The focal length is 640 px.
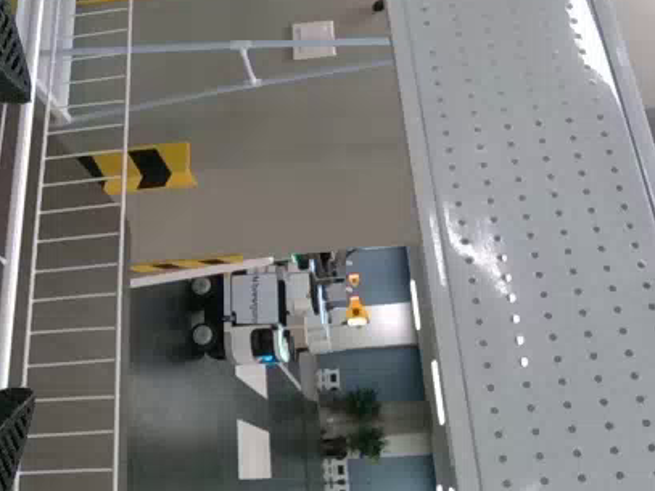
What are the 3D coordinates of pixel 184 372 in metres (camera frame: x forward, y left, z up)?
(4.554, 1.045, -0.928)

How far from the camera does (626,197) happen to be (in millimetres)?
513

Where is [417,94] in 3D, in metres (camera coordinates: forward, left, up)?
(0.550, -0.076, 0.130)

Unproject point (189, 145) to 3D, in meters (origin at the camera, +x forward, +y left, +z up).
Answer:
(1.707, 0.379, 0.273)

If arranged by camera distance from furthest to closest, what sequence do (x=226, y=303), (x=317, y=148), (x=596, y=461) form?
(x=226, y=303) > (x=317, y=148) > (x=596, y=461)

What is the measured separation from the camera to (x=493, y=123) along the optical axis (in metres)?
0.538

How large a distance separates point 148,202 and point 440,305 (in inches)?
59.66

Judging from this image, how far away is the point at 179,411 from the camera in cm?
433.8

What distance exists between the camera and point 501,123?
0.537 metres

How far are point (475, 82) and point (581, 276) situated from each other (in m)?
0.185

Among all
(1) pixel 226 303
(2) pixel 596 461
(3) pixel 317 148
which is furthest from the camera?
(1) pixel 226 303

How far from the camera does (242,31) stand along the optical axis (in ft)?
6.052

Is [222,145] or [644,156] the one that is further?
[222,145]

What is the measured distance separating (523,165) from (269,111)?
1.294 meters

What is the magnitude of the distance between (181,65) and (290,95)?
1.157 ft

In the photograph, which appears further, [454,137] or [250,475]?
[250,475]

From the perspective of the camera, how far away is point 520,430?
454 millimetres

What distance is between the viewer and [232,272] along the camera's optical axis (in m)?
4.689

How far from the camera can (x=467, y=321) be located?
48.1cm

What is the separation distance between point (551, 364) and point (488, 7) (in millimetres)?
320

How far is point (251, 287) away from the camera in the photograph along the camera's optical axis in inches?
182.67

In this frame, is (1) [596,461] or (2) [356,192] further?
(2) [356,192]

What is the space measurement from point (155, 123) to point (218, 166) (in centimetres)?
24.1
